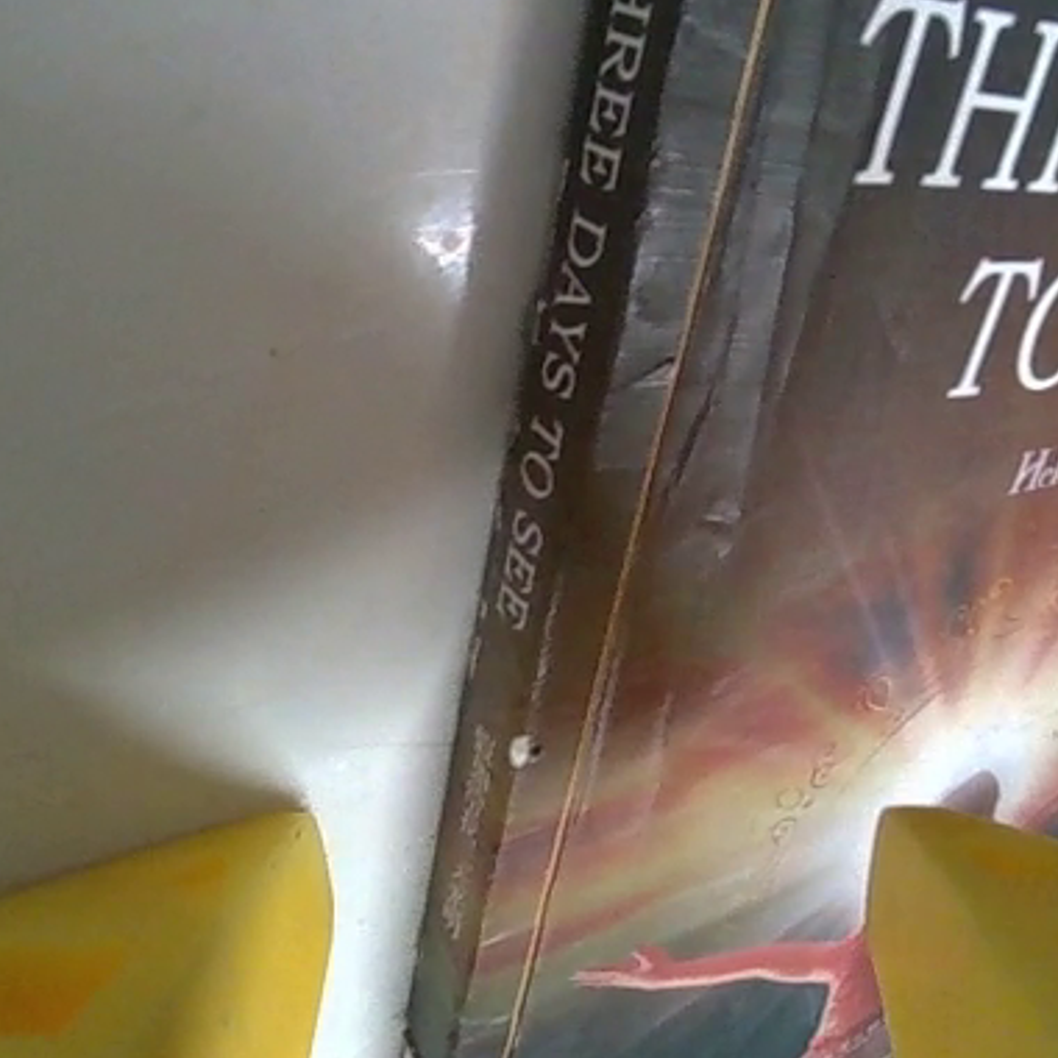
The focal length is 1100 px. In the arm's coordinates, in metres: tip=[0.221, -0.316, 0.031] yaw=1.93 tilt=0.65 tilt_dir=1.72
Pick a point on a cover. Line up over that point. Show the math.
Cover: at (1053, 185)
Going straight down, the gripper lands at: (580, 841)
Gap right in the picture ~ 0.048 m
Gap up in the picture ~ 0.049 m
Picture right, in the arm's axes = (cos(yaw), sin(yaw)) = (cos(1.93), sin(1.93)) = (-0.352, 0.936)
Picture up, in the arm's axes = (-sin(yaw), cos(yaw)) = (-0.936, -0.352)
Move = gap right * picture right + gap up * picture up = 0.048 * (-0.352, 0.936) + 0.049 * (-0.936, -0.352) = (-0.063, 0.028) m
New position = tip + move = (0.221, -0.316) + (-0.063, 0.028) = (0.158, -0.288) m
Distance to move = sqrt((-0.063)**2 + 0.028**2) = 0.069 m
Already lined up (within 0.02 m)? 0.069 >= 0.02, so no
